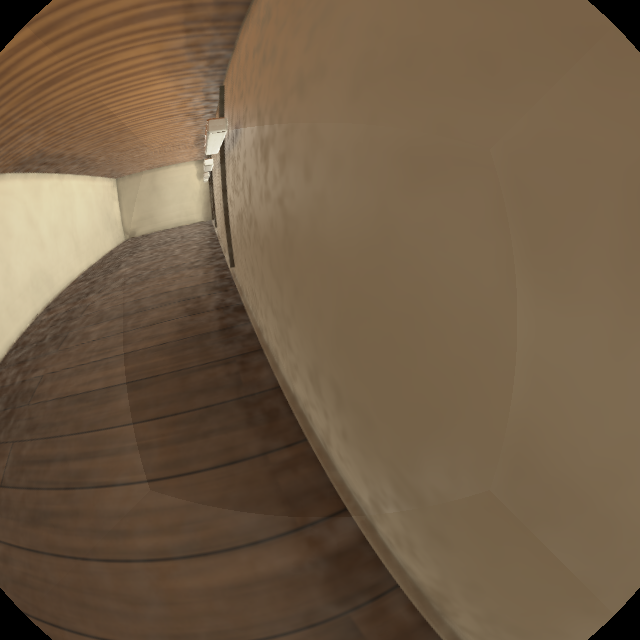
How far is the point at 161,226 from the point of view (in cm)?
271.4

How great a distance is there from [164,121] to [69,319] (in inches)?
44.34

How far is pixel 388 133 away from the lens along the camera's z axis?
0.11 m

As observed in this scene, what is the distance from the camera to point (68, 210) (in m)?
1.12

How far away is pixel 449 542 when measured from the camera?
0.390 feet

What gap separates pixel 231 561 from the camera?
0.670 feet

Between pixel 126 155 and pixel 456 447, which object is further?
pixel 126 155

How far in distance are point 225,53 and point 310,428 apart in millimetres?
1024

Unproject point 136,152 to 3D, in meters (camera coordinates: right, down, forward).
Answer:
(-1.462, -1.334, 1.304)

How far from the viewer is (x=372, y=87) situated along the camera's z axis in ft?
0.33

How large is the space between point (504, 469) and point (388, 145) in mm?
177

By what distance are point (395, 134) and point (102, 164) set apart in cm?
247.2

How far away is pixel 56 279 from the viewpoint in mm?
1015

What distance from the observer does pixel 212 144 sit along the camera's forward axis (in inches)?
21.15

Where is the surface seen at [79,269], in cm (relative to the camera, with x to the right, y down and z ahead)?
(-196.3, -41.2, 135.2)

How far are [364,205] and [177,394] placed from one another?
0.52m

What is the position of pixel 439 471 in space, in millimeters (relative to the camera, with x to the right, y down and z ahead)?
(77, 97, 129)

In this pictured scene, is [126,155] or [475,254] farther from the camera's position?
[126,155]

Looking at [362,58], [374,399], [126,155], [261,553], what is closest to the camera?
[362,58]

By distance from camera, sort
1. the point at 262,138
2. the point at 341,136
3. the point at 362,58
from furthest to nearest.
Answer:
the point at 262,138 → the point at 341,136 → the point at 362,58

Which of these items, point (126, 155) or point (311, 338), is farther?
point (126, 155)

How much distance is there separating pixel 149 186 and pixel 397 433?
3.63m

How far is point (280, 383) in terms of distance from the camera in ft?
1.67
